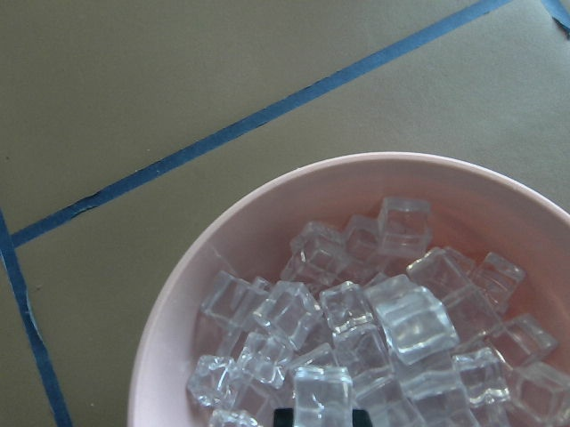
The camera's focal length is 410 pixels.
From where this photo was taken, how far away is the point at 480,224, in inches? I'd estimate 7.6 inches.
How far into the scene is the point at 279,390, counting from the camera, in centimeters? Close to 19.6 centimeters.
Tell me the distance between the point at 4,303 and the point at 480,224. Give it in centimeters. Just about 29.4 centimeters.
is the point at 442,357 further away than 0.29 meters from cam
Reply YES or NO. NO
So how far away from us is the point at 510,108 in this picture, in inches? Close to 10.5 inches.
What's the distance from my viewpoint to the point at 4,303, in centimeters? Somewhere near 27.1 centimeters.
